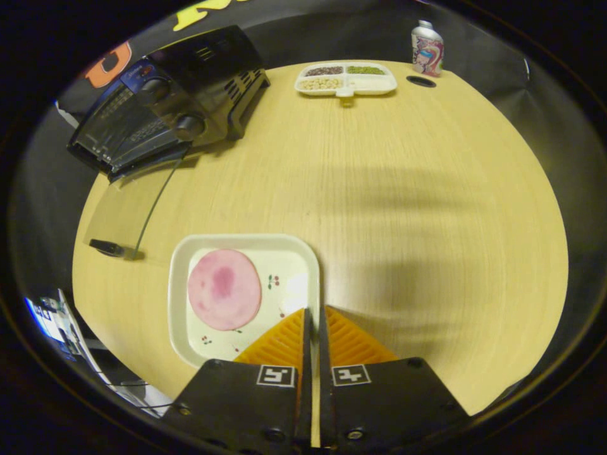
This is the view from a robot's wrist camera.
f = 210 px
> By how much does the camera's distance to point (x=182, y=116) exceed its distance to point (x=339, y=372)?
3.9 inches.
> Tell me the distance between the camera and point (x=372, y=97).
8.4 inches.
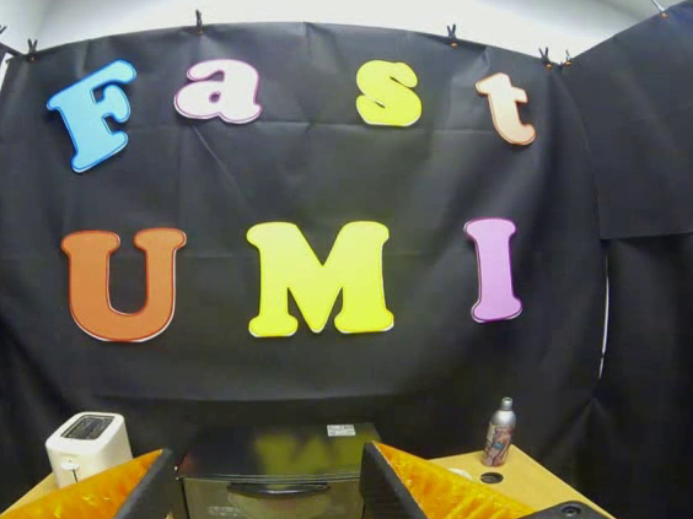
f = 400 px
> Tell me the distance between the camera and point (x=182, y=243).
32.1 inches.
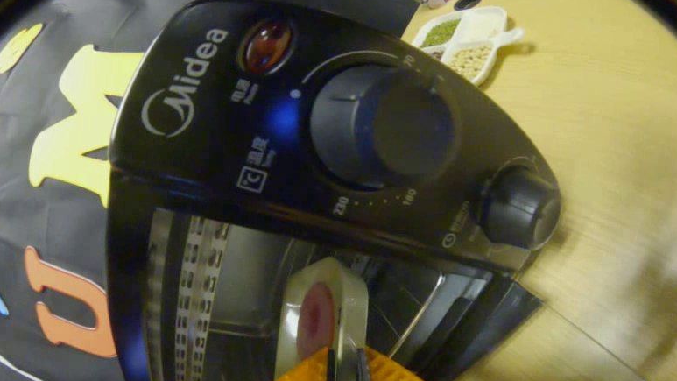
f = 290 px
> Tell me the distance between the camera and point (x=345, y=370).
4.2 inches.
